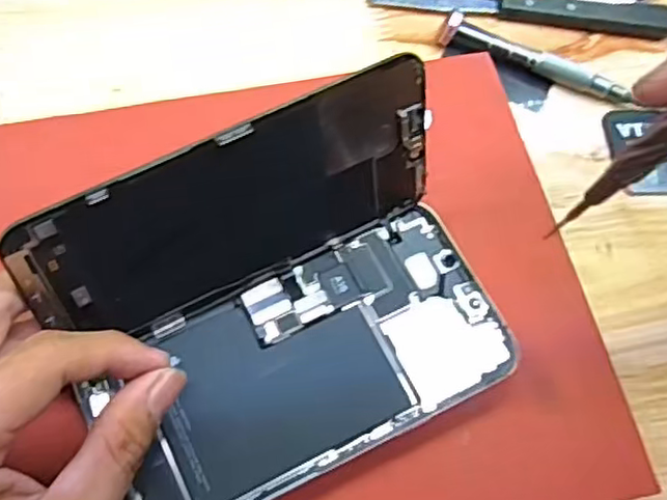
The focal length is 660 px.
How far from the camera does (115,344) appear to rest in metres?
0.209

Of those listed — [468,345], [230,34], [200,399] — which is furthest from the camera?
[230,34]

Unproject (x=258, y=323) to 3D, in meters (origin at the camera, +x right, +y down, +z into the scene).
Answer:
(-0.030, 0.028, 0.260)

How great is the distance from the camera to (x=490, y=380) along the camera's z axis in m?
0.271

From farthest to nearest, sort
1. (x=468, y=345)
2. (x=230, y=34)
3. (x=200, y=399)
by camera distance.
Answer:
(x=230, y=34) > (x=468, y=345) > (x=200, y=399)

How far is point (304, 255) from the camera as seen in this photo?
267 mm

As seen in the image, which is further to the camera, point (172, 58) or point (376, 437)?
point (172, 58)

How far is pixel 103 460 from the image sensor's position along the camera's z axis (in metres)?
0.199

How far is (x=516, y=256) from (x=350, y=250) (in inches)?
2.73

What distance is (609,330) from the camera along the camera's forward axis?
12.04 inches

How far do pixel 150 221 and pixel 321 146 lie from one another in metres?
0.067

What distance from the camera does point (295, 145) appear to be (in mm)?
227

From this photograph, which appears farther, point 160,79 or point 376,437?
point 160,79

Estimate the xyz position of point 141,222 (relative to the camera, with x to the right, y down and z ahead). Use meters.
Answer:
(-0.062, -0.009, 0.206)

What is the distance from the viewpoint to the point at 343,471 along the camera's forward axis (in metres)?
0.254

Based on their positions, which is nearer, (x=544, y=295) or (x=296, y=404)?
(x=296, y=404)

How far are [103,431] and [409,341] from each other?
121 mm

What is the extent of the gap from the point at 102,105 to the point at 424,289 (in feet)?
0.530

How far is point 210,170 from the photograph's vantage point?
0.686ft

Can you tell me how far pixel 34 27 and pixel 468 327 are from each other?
23.5cm

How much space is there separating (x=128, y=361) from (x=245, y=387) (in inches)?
2.15

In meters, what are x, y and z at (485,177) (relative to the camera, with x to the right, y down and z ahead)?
(0.064, -0.032, 0.306)

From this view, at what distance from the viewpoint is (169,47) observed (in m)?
0.301
